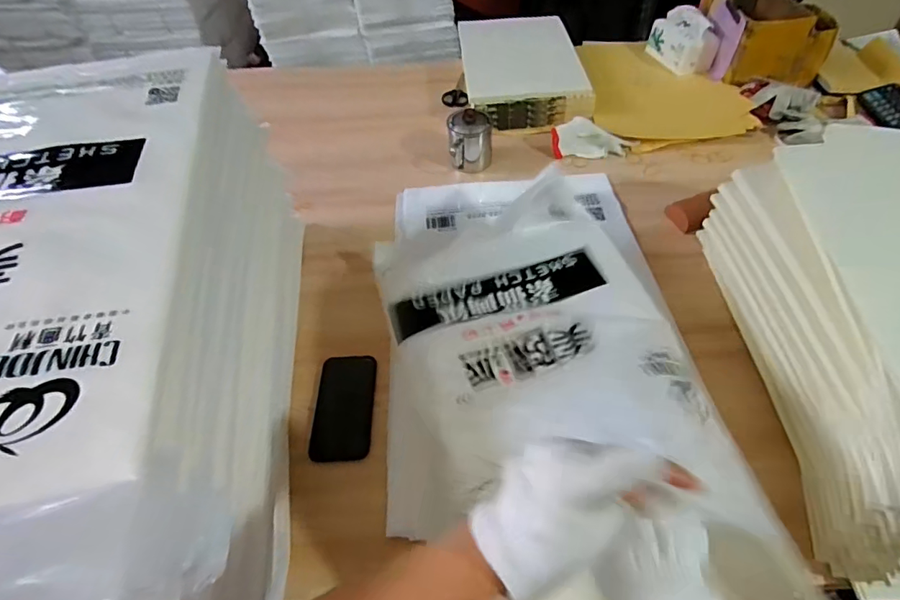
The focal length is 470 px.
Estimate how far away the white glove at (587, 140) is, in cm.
98.2
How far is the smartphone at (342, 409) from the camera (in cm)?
65.8
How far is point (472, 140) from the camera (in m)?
0.886
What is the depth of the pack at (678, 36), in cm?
114.5
